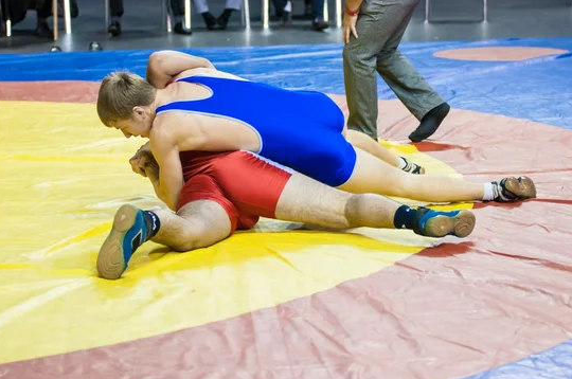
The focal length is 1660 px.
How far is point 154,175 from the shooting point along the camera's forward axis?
5866mm

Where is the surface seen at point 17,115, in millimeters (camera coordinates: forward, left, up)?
(9419, 1528, 419)

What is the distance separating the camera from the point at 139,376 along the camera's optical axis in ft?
12.6

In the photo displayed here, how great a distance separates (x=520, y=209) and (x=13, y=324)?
227 centimetres

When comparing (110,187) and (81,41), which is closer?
(110,187)

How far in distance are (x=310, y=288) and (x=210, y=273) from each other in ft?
1.23

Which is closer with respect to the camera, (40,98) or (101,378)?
(101,378)

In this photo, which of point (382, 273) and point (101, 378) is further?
point (382, 273)

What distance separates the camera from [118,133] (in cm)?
866

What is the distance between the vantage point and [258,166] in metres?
5.50

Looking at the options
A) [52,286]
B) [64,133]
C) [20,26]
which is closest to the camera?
[52,286]

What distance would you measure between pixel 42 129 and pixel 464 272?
4460 mm

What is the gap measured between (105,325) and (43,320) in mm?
188

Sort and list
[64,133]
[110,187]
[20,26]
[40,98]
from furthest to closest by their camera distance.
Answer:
1. [20,26]
2. [40,98]
3. [64,133]
4. [110,187]

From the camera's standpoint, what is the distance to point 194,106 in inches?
217

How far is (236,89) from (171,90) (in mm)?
227

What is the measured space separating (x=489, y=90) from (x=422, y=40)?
14.9 feet

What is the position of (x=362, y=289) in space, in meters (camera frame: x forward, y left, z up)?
(4.67, -0.22, -0.28)

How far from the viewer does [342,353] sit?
3987mm

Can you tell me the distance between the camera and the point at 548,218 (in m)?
5.77

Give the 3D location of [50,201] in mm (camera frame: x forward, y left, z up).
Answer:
(6521, 929, -48)

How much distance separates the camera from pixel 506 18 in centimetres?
1763

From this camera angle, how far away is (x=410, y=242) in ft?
17.6
